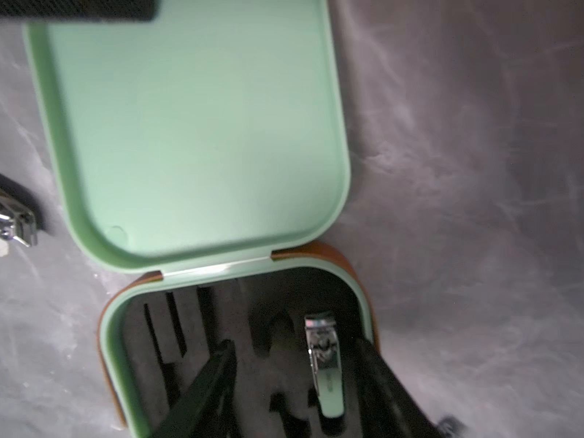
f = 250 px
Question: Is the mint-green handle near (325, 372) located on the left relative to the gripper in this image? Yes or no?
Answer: No

